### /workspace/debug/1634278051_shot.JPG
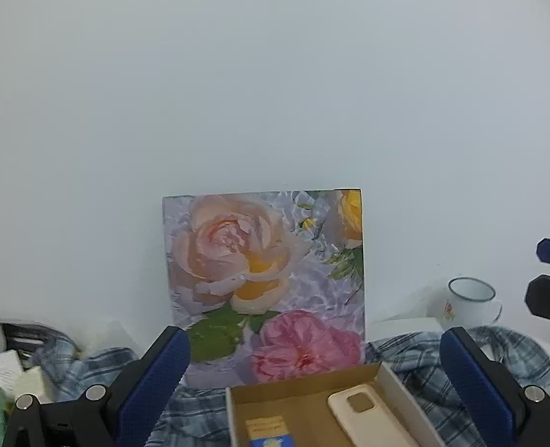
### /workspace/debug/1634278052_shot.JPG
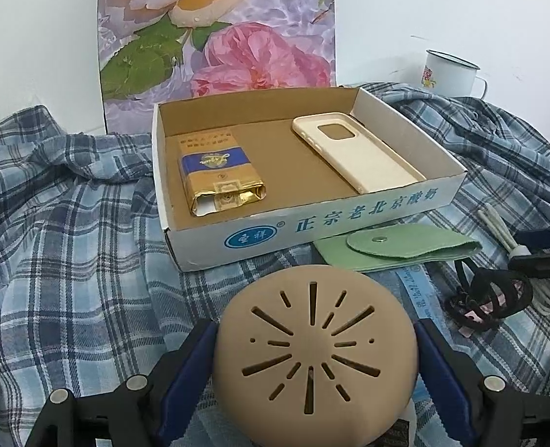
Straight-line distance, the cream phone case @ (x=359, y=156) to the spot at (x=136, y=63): twenty-seven centimetres.
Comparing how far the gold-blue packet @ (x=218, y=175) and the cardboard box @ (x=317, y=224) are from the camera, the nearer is the cardboard box.
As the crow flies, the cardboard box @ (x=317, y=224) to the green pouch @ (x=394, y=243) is five centimetres.
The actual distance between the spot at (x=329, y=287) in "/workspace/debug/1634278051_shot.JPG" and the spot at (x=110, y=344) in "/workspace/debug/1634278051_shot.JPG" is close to thirty-nine centimetres.
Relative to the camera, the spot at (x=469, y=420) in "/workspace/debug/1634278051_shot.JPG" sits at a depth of twenty-nine centimetres.
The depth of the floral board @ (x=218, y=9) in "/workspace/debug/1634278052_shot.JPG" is twenty-nine centimetres.
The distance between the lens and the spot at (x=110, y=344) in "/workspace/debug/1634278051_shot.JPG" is forty-three centimetres.
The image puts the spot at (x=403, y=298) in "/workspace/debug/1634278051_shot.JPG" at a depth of fifty-nine centimetres.
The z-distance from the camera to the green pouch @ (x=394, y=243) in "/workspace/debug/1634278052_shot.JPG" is seventeen centimetres.
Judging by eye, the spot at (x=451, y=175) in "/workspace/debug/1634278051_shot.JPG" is fifty-four centimetres from the camera.
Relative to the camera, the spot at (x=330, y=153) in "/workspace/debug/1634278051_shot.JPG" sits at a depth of forty-eight centimetres.
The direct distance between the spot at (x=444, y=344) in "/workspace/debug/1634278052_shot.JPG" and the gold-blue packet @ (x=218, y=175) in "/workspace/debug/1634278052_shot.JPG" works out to nineteen centimetres.
